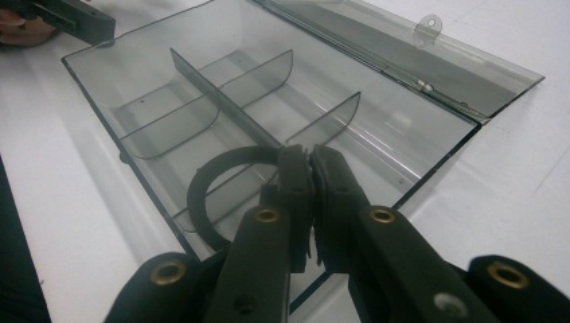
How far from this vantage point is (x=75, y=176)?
0.168 meters

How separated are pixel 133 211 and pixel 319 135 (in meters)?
0.108

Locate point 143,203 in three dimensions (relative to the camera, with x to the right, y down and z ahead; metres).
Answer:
(-0.076, 0.022, 0.156)

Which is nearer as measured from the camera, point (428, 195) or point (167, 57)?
point (428, 195)

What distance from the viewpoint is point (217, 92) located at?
17.1 centimetres

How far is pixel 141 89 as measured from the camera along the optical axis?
0.698ft

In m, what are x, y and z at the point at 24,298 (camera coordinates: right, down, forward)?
(-0.123, 0.064, 0.138)

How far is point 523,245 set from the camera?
0.443 ft

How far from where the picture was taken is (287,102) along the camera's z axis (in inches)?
7.80

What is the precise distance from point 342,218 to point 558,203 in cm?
14.3

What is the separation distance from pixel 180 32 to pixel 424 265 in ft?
0.704

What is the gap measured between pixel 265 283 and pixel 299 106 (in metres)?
0.155

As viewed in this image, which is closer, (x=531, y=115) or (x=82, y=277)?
(x=82, y=277)

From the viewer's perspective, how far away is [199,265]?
0.061 meters

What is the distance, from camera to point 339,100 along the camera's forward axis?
0.198 meters

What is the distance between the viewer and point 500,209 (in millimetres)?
146

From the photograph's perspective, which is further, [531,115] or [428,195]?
[531,115]

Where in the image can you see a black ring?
(213, 176)
